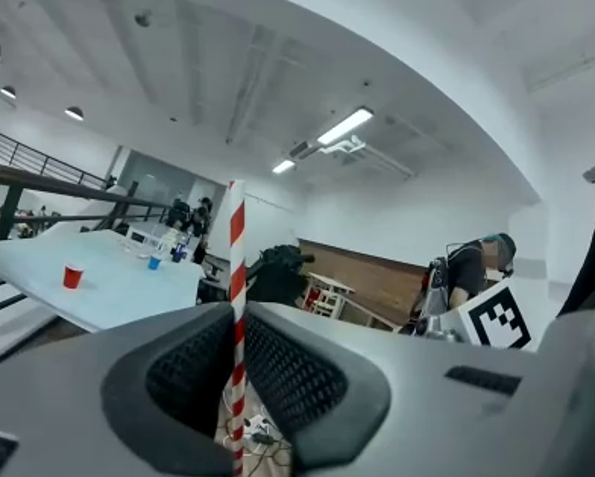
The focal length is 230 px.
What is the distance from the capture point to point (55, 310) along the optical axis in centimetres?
46.3

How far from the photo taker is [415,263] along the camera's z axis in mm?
3563

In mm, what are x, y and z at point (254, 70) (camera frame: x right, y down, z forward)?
(-574, -2654, 3001)

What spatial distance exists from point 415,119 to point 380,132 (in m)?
0.77

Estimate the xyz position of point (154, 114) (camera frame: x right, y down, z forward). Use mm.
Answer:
(-3836, -3339, 4833)

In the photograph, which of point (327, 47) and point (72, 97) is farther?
point (72, 97)

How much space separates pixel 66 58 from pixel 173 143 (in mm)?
4054

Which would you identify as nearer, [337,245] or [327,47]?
[327,47]

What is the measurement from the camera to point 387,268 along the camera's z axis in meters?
4.12

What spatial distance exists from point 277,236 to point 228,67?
456.8 centimetres

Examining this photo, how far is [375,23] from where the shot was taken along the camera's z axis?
2.991 ft

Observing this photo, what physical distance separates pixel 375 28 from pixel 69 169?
7348 millimetres

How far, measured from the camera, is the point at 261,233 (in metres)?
6.49

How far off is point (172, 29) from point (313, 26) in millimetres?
3290

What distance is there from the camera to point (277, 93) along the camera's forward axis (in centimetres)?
359.3

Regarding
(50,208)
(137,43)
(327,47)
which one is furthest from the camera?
(50,208)

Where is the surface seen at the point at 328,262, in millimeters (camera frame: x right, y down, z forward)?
(743, 564, 5691)

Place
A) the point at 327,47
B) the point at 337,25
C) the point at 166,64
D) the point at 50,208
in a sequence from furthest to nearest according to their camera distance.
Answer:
1. the point at 50,208
2. the point at 166,64
3. the point at 327,47
4. the point at 337,25

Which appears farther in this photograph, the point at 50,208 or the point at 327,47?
the point at 50,208

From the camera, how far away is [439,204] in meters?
3.40

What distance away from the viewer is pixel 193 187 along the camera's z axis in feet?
19.12

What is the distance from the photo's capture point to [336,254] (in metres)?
5.55

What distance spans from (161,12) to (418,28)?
351.4cm
